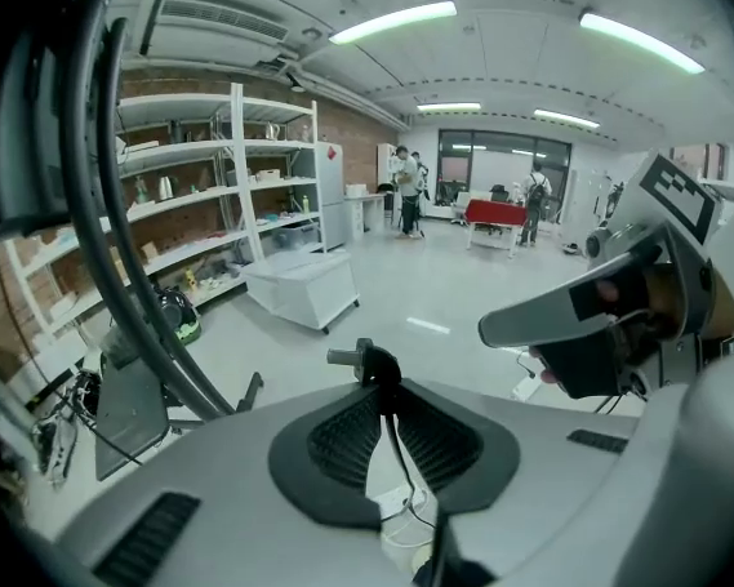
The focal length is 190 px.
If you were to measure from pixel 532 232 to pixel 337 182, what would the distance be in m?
3.88

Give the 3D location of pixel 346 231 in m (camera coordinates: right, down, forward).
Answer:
(-0.343, -1.007, 3.086)

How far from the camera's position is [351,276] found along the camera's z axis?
1.50 metres

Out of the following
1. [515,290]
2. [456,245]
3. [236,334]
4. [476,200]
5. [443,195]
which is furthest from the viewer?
[443,195]

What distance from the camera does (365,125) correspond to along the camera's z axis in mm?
3388

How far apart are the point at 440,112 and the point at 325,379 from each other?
19.587 ft

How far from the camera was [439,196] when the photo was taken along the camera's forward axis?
15.912ft

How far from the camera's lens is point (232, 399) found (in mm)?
900

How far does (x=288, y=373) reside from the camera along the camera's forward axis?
42.03 inches

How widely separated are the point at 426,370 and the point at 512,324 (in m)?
1.05

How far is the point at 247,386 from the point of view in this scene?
3.209 feet

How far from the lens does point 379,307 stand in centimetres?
159.8

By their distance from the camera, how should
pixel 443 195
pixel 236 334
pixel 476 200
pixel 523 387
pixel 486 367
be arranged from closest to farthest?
pixel 523 387, pixel 486 367, pixel 236 334, pixel 476 200, pixel 443 195

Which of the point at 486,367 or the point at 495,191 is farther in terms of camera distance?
the point at 495,191

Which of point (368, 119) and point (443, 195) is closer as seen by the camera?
point (368, 119)

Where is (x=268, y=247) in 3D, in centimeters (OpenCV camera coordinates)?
(-131.9, -61.4, 245.3)

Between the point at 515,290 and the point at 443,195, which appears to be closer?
the point at 515,290

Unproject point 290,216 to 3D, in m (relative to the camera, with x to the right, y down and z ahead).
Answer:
(-0.922, -0.922, 2.186)

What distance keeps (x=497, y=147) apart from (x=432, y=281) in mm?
4442

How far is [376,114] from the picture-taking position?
317.8 cm

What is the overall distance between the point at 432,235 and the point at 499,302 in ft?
7.88

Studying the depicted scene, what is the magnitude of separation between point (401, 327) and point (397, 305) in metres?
0.28

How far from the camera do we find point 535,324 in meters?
0.09
